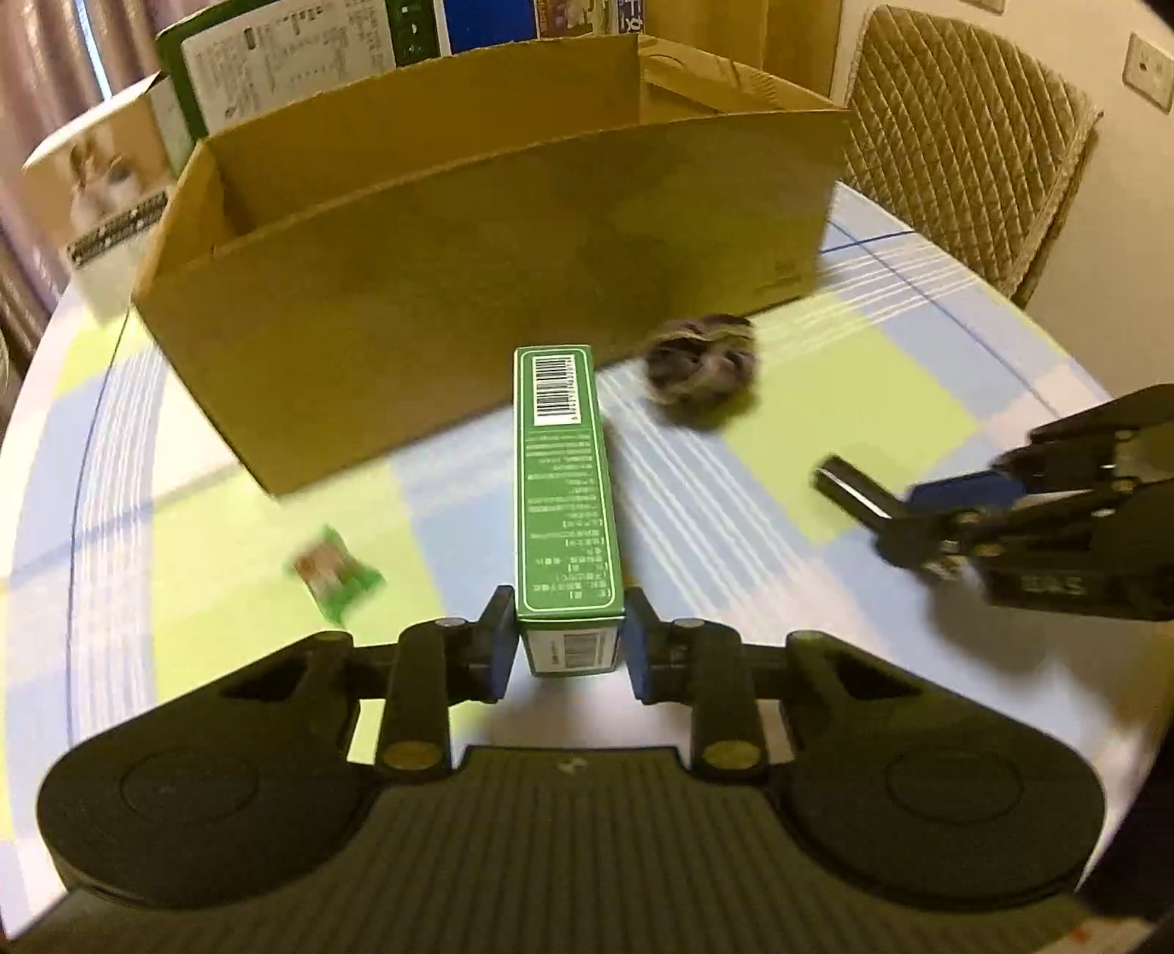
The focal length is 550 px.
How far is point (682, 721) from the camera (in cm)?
17.7
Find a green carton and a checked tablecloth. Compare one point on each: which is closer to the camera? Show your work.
Green carton: pixel (566, 492), depth ≈ 16.5 cm
Checked tablecloth: pixel (221, 573), depth ≈ 21.8 cm
Depths: 16.5 < 21.8
Closer to the camera: green carton
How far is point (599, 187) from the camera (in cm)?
19.6
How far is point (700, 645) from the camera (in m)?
0.096
